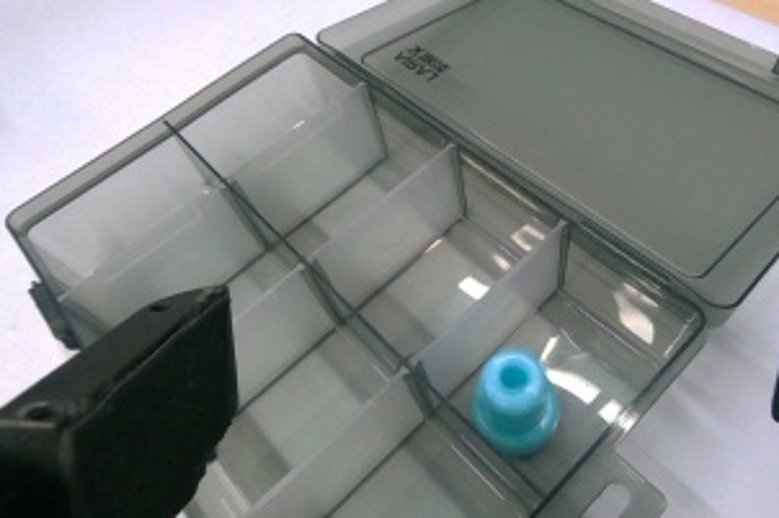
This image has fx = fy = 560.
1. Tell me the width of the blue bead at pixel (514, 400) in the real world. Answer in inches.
Best guess: 0.9 inches.
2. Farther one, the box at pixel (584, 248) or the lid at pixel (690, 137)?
the lid
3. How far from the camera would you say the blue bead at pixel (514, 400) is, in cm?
14.5 centimetres.
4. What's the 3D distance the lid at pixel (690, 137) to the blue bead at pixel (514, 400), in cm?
Straight line: 14.1 centimetres.
